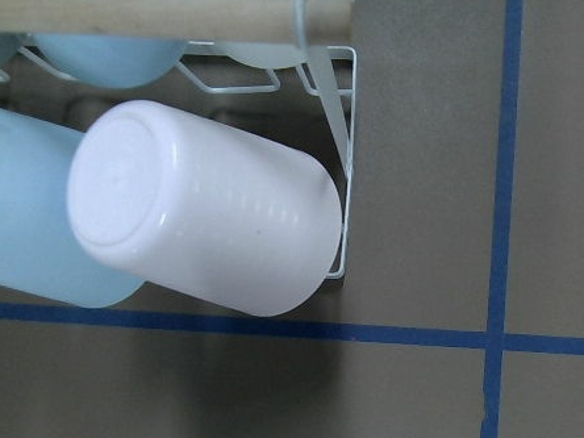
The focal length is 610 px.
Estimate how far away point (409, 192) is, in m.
0.35
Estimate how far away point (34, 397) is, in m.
0.35
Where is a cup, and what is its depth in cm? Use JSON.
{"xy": [187, 203], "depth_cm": 19.6}
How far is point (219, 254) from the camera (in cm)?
21.3
